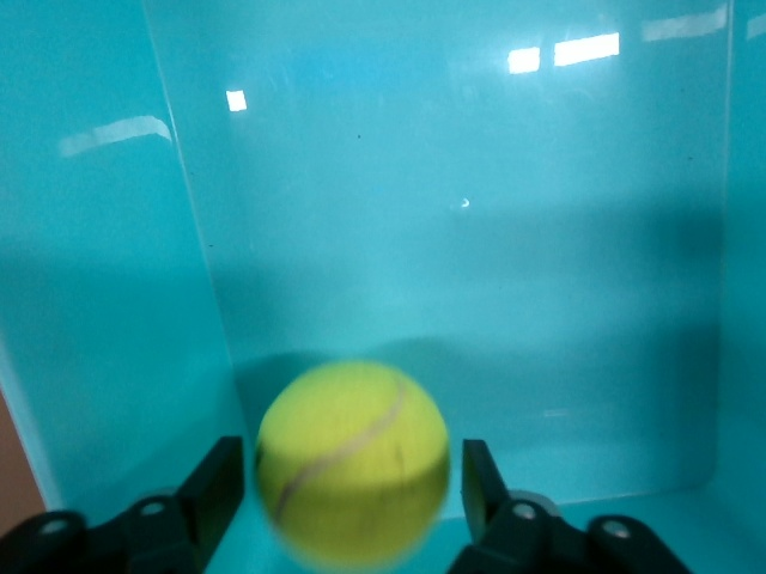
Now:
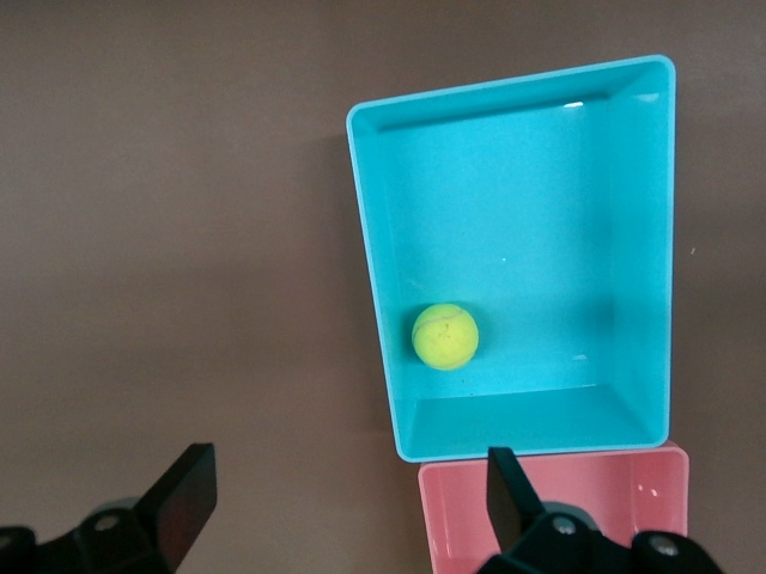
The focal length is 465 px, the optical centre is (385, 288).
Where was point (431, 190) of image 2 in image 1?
[272, 20]
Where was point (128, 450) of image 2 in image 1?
out of view
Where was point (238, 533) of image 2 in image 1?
out of view
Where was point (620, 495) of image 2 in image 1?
out of view
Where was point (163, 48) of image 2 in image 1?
out of view
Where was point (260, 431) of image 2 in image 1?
out of view
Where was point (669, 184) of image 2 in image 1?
out of view
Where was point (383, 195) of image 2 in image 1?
[137, 24]
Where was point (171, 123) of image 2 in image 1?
out of view
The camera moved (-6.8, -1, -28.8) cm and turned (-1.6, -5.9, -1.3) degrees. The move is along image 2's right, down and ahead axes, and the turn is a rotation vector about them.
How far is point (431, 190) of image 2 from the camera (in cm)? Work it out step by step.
Match in image 1: (272, 20)
Lens distortion: small
With the camera's turn undone = (272, 20) rotated by (1.6, 5.9, 1.3) degrees = (326, 6)
Shift in y = 6 - 190 = -184 px
Pixels from centre = 6 - 288 = -282 px
Depth = (focal length * move down - pixels from centre * move ahead) / shift = (465 * (-1) - (-282) * (-28.8)) / (-184) = (-465 - 8121.6) / (-184) = -8586.6 / (-184) = 46.7 cm
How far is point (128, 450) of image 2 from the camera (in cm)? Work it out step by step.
Match in image 1: out of view, so can't triangulate
Estimated depth: about 58.6 cm
